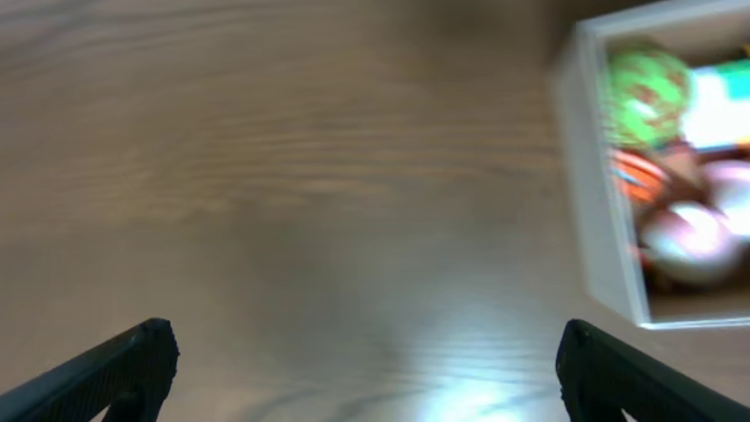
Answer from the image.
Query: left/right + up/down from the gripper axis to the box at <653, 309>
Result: right by 19.5 cm; down by 11.0 cm
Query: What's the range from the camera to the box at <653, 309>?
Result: 26.4 cm
